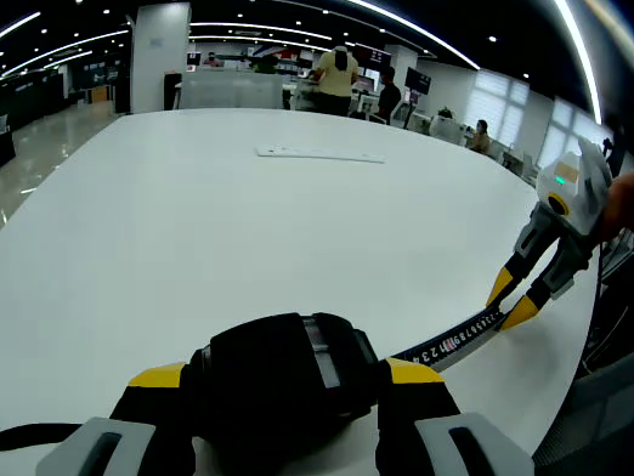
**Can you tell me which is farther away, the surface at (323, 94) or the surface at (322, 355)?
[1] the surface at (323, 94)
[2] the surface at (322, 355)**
[1] the surface at (323, 94)

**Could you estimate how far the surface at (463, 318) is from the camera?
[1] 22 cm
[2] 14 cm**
[1] 22 cm

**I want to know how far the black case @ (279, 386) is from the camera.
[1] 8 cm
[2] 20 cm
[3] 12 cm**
[1] 8 cm

